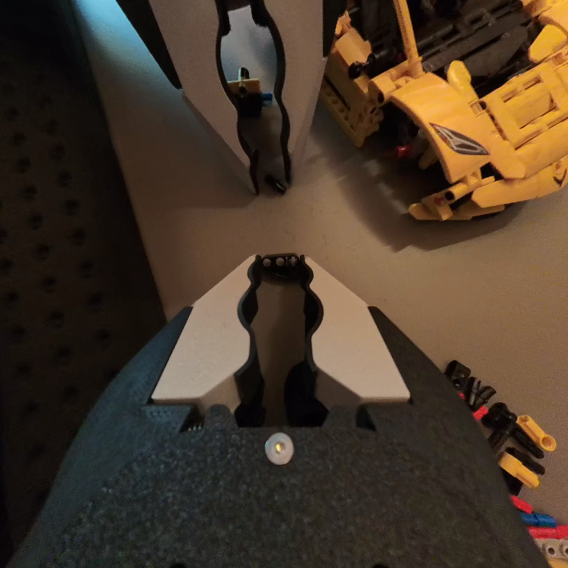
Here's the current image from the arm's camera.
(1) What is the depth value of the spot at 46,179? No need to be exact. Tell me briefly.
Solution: Approximately 15 cm.
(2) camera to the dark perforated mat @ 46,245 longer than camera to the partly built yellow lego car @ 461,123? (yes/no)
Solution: Yes
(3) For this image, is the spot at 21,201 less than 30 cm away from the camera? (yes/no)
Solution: Yes
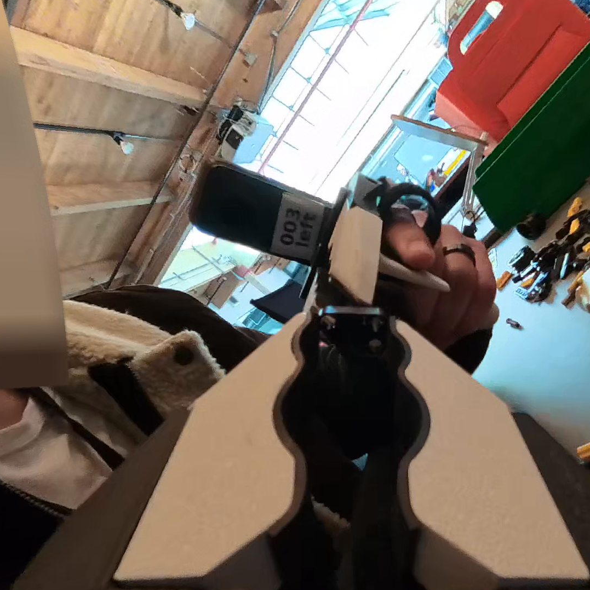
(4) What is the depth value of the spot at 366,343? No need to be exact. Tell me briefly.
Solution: Approximately 15 cm.
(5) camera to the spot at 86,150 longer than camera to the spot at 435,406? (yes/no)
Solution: Yes
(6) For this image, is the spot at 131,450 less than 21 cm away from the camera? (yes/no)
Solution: No
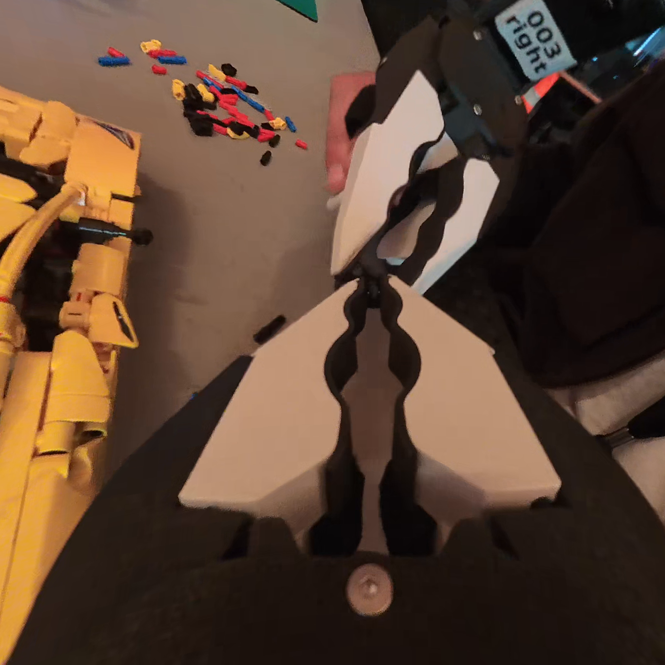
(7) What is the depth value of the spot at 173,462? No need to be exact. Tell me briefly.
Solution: Approximately 7 cm.
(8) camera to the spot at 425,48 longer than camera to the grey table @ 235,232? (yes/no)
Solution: No
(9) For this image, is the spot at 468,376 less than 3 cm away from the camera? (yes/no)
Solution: No
